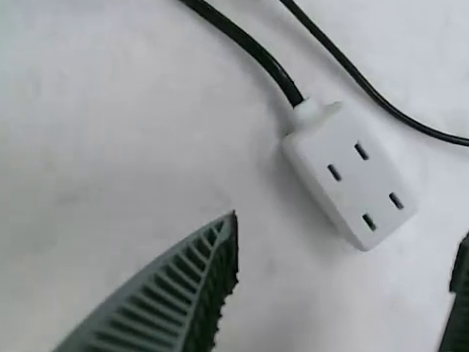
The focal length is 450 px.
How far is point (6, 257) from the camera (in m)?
0.16
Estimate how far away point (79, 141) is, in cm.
16.1
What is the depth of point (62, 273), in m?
0.17
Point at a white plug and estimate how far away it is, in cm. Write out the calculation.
Position in the image: (349, 173)
Endpoints: (298, 105), (391, 231)
Size in pixels = sqrt((391 - 298)**2 + (231 - 105)**2) = 157 px
Physical size ~ 5.9 cm
Distance from the camera = focal length * physical size / size in pixels = 450 * 5.9 / 157 = 16.9 cm
